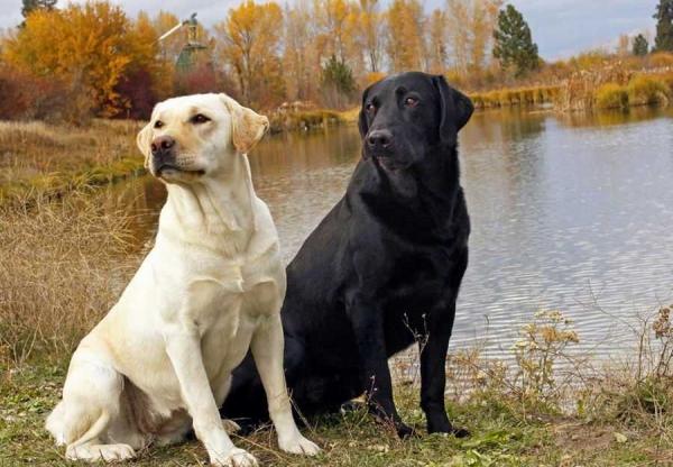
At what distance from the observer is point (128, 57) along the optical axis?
5112 cm

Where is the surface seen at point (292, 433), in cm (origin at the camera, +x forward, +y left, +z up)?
(466, 21, -97)

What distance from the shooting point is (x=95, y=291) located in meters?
8.53

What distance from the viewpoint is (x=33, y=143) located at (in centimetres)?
3266

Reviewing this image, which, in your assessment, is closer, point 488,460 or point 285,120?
point 488,460

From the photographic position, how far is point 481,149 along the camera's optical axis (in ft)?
100

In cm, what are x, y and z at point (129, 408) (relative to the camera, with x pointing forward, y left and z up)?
(486, 104, -88)

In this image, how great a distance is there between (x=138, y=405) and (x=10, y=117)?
1395 inches

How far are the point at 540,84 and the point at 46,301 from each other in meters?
59.1

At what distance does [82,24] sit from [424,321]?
49.0 m

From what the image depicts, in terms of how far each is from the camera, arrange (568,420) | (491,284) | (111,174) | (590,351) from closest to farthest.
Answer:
1. (568,420)
2. (590,351)
3. (491,284)
4. (111,174)

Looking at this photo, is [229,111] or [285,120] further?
[285,120]

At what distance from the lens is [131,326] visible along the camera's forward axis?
466 cm

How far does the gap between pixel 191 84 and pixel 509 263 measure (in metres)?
54.9

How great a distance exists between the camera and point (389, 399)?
486 cm

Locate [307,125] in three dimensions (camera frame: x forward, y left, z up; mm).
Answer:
(64812, 1921, 7270)

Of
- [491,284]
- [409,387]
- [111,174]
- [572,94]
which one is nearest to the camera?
[409,387]

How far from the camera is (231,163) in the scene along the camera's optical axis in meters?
4.46

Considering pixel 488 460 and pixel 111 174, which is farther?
pixel 111 174

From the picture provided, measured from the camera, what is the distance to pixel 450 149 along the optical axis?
4.93m

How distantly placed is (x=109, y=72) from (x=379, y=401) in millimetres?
47599

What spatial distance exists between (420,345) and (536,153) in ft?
76.0

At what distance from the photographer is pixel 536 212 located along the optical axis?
57.9ft
